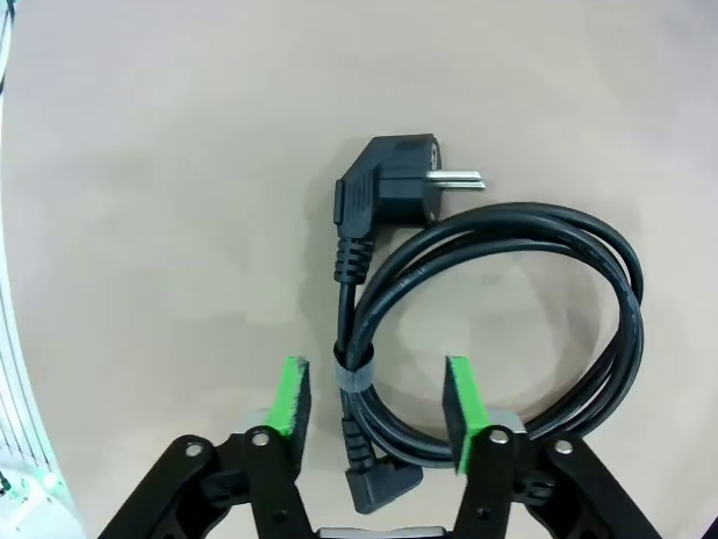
The distance of the surface at (475, 234) from the chunky plug at (386, 193) is about 0.04 metres.
Between the chunky plug at (386, 193) and the surface at (264, 308), the object deeper in the scene is the surface at (264, 308).
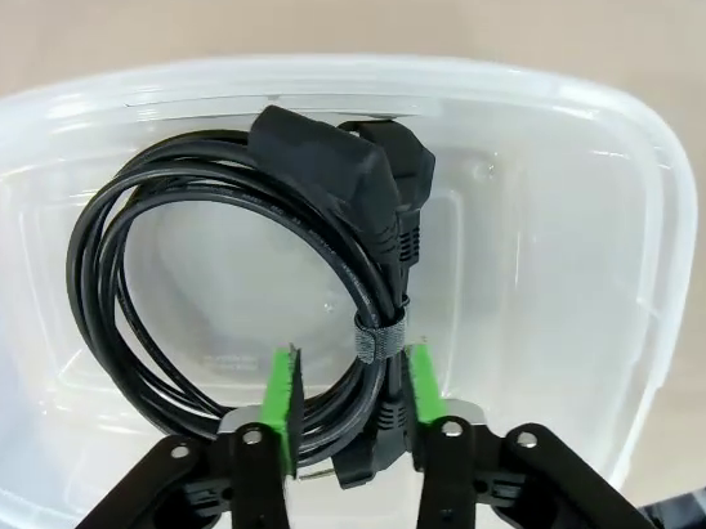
The distance of the surface at (184, 368) from the surface at (669, 57) is about 0.32 metres.
Between the surface at (679, 406) and the surface at (564, 151), the object deeper in the scene is the surface at (679, 406).
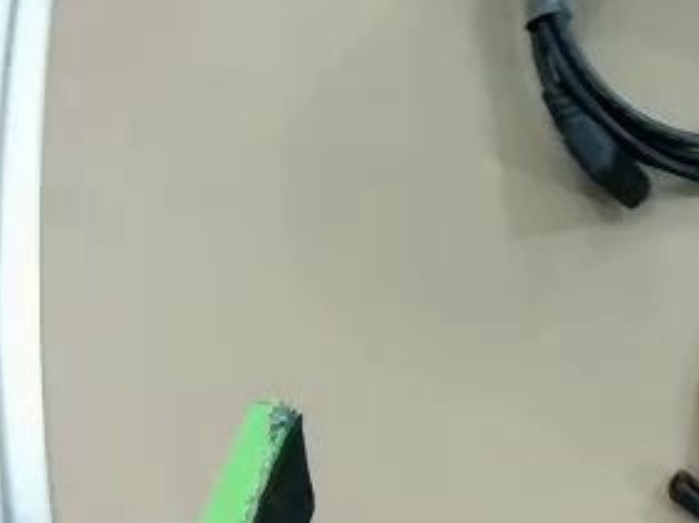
The distance of the surface at (571, 511) from the surface at (529, 26) is about 0.20 metres.
